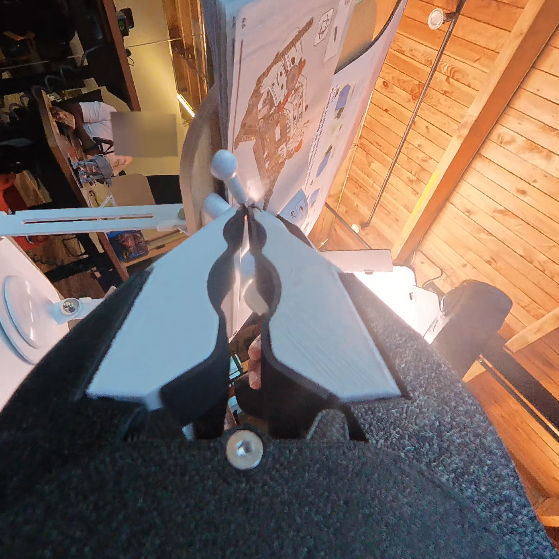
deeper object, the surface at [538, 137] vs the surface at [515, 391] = surface at [515, 391]
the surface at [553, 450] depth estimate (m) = 3.3
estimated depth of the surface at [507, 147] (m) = 2.4
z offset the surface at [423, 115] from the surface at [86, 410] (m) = 2.8
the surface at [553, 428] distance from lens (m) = 2.7
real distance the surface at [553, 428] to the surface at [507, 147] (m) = 2.1
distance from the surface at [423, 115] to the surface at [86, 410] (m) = 3.4
